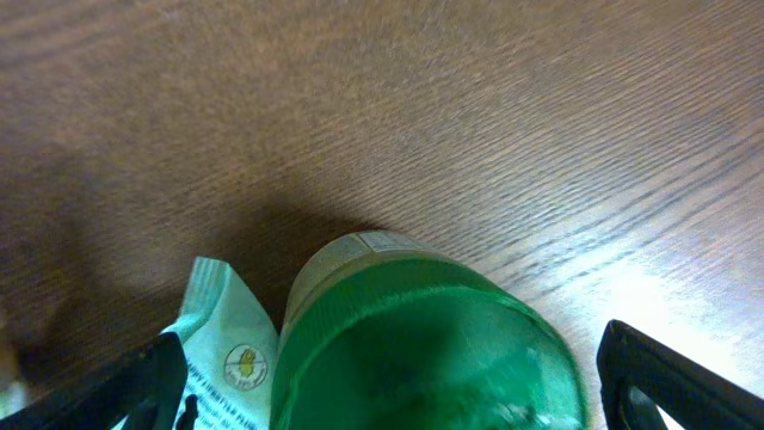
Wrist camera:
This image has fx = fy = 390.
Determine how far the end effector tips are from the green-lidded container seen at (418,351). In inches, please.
0.8 in

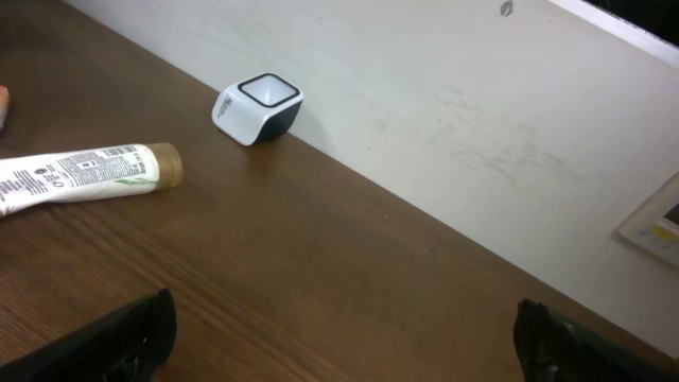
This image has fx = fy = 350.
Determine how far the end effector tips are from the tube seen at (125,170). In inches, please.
11.2 in

